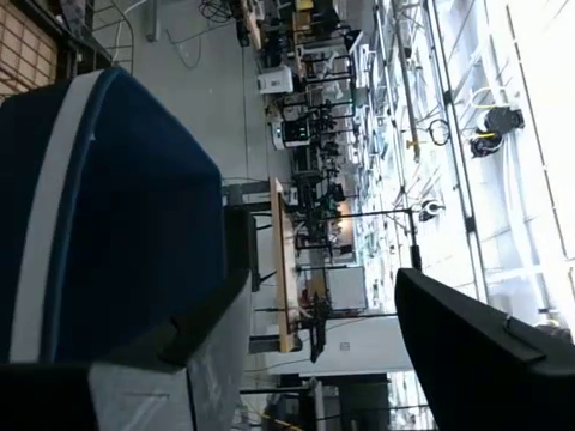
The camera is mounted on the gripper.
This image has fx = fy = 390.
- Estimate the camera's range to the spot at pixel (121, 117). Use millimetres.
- approx. 349 millimeters
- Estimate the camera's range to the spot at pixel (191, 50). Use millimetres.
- approx. 3344 millimeters
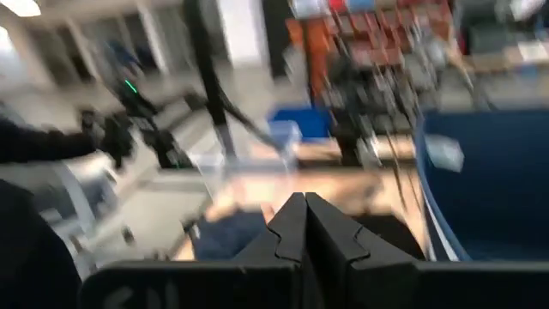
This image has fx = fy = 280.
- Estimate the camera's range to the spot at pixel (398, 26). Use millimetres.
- approx. 2111 millimeters
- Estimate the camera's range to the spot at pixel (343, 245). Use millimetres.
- approx. 64 millimeters
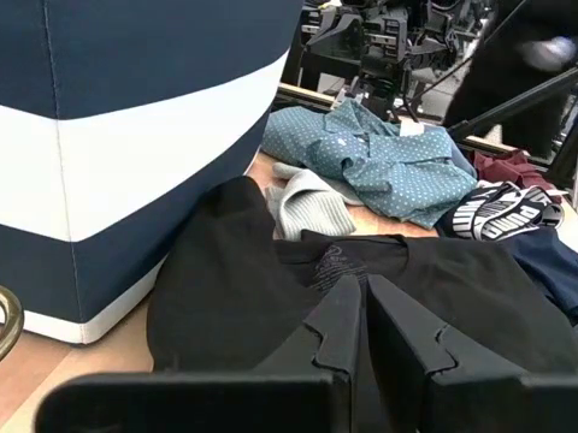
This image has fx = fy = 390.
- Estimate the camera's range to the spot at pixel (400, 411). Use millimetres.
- approx. 73 millimeters
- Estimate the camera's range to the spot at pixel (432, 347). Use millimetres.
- approx. 64 millimeters
